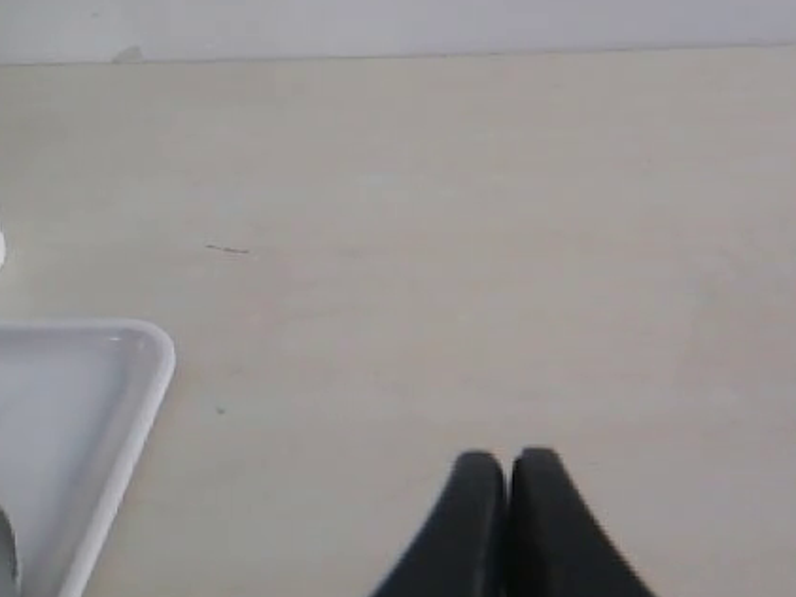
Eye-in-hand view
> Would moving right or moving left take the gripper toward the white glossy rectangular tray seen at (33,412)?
left
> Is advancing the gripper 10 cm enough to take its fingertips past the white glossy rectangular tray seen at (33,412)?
No.
